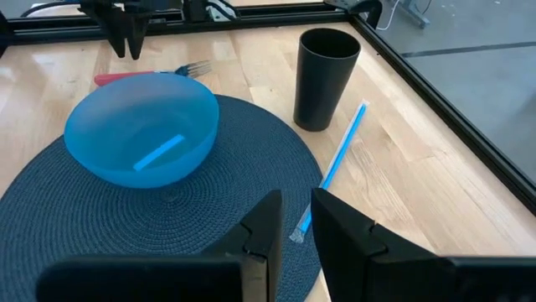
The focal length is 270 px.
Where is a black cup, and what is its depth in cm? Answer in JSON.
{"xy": [319, 71], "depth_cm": 33.0}
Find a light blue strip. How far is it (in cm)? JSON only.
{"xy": [168, 145], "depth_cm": 37.5}
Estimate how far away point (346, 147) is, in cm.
39.4
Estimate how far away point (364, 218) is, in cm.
7.7
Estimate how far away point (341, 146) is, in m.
0.39
